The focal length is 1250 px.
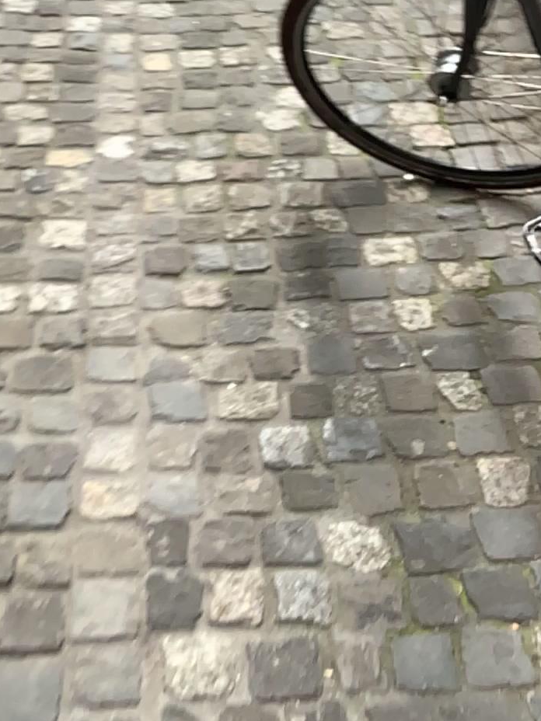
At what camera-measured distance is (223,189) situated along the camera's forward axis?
267cm

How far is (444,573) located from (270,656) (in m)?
0.29

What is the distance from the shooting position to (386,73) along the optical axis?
2880mm

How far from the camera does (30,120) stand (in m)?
2.87

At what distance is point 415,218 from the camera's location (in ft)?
8.44

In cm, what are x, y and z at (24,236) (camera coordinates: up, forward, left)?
(25, 251, 50)

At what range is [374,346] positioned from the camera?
228 cm

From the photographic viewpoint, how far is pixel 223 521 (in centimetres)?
196

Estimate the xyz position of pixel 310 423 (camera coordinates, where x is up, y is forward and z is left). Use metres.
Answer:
(-0.10, 2.13, -0.07)

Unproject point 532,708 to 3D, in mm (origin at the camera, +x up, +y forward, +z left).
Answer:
(-442, 1722, -334)

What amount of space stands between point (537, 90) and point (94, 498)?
1.17 m

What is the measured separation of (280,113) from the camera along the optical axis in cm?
291

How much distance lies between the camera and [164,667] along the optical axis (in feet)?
5.76

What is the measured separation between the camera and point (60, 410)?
6.98ft
